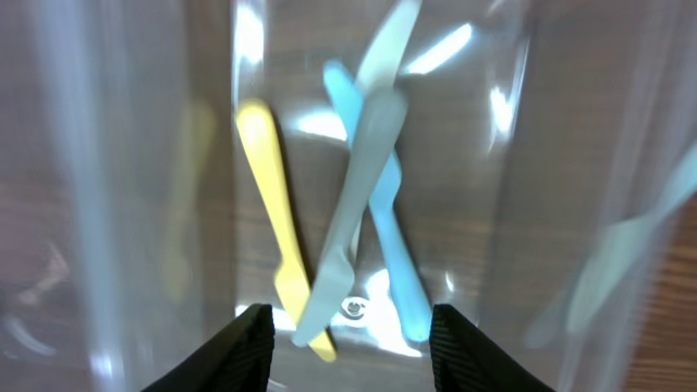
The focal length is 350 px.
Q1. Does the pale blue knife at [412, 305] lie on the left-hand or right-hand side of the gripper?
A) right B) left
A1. A)

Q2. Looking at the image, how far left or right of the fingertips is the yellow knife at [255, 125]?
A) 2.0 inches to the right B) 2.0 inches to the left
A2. B)

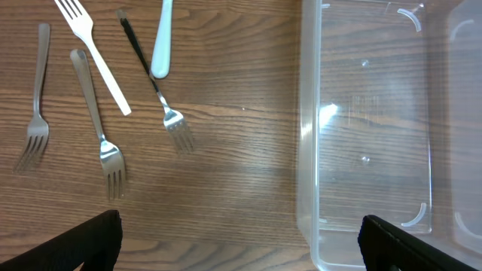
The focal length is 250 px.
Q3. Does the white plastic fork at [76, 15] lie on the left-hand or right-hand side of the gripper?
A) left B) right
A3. A)

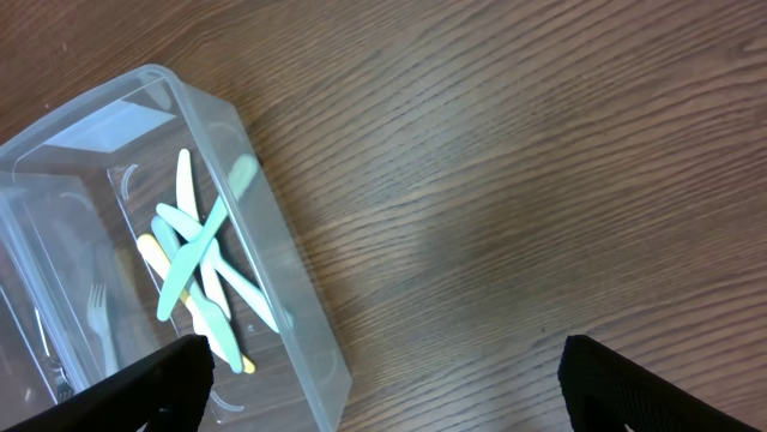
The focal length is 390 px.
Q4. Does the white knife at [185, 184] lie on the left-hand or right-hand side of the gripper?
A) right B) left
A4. B)

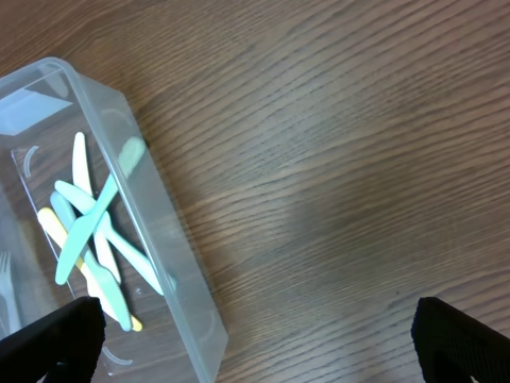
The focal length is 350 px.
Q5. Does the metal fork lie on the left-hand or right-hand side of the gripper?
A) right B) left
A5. B)

